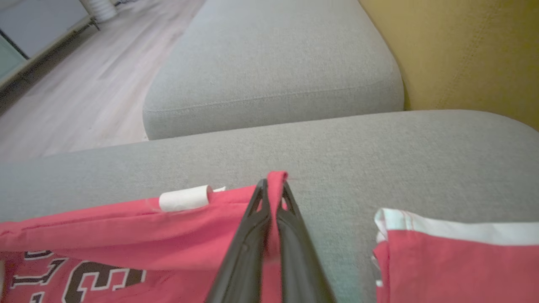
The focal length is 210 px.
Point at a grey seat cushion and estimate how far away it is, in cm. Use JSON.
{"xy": [278, 61], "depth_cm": 40.2}
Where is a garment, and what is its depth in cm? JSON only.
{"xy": [59, 247], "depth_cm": 14.4}
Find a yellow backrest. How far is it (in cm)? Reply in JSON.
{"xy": [463, 42], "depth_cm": 27.6}
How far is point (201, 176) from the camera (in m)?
0.242
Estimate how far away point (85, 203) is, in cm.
24.5
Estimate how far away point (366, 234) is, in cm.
17.2
